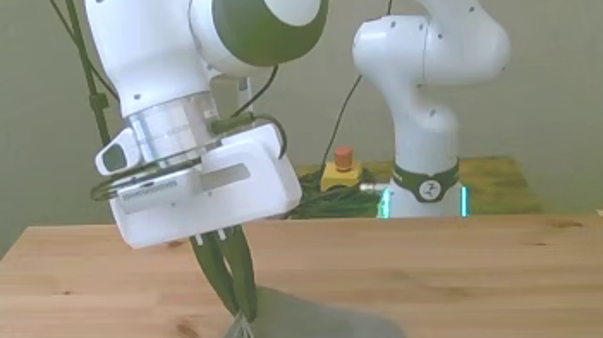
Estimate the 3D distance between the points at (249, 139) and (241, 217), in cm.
7.5
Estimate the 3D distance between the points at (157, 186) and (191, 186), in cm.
4.0
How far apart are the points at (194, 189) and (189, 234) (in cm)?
5.2
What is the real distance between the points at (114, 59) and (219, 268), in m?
0.217
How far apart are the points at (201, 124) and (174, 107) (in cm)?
2.9
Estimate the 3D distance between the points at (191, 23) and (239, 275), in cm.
24.3
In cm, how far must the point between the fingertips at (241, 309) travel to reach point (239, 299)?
2.1
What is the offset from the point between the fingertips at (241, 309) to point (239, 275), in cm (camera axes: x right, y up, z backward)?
0.1, 3.6, 2.1
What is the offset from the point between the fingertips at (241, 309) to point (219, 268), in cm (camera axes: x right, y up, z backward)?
-2.0, 4.3, 2.0
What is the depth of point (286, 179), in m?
0.621
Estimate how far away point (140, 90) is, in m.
0.603
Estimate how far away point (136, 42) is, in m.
0.588
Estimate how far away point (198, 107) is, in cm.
61.7
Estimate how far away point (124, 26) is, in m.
0.585
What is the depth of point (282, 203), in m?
0.617
